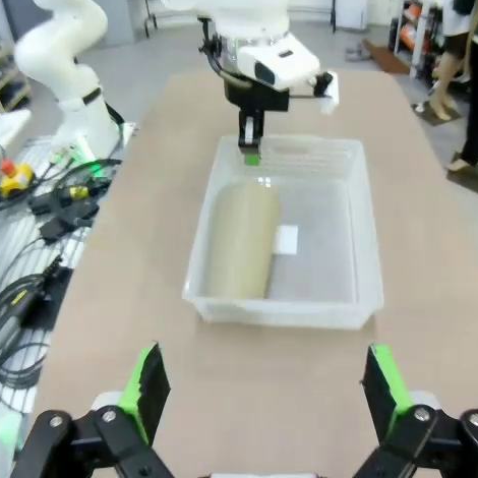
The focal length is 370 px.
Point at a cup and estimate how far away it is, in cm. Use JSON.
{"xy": [241, 240], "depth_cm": 41.7}
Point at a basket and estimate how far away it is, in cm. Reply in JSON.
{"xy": [283, 306], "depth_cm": 37.5}
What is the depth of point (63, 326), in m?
0.437
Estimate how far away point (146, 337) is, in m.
0.430
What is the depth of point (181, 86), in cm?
83.3
